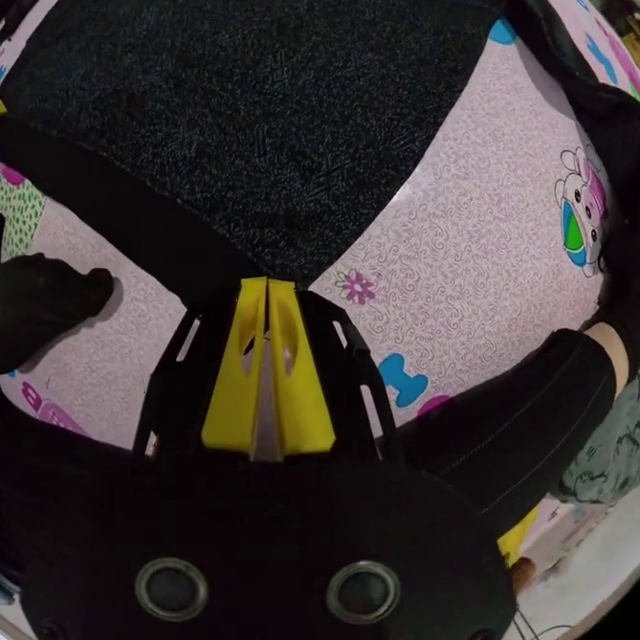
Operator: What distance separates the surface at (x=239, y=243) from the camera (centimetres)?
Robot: 19.9 cm.
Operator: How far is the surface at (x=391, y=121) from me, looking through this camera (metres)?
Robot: 0.186 m.
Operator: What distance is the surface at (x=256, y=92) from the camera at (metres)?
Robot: 0.169 m.
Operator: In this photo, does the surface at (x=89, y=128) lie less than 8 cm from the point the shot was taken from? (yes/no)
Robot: No.
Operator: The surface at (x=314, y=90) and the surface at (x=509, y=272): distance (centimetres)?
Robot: 24.2 cm.
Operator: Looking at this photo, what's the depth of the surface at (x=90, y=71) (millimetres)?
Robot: 134 mm.
